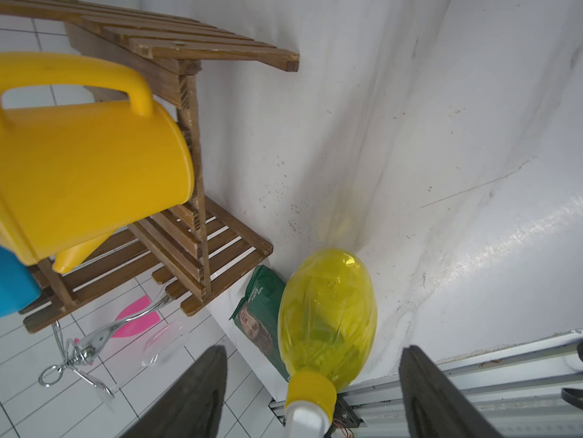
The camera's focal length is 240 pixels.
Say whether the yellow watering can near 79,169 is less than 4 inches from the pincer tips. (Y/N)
N
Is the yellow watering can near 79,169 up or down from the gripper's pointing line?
up
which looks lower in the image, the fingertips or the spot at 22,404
the spot at 22,404
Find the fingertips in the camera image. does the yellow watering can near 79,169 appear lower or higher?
higher
